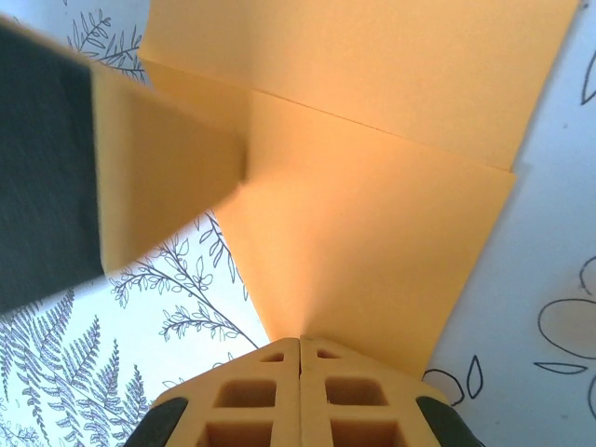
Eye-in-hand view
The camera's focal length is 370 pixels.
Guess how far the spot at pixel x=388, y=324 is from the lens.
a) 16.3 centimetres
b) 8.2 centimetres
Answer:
b
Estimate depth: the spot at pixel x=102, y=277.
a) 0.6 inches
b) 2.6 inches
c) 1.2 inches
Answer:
b
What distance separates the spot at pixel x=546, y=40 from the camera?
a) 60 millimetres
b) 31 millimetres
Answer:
a
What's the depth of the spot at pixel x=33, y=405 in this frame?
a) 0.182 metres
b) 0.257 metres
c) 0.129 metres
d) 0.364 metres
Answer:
a
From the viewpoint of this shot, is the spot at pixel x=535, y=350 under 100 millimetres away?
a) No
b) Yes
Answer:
b
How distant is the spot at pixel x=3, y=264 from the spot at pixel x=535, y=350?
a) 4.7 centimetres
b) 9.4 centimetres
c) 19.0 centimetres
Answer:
b
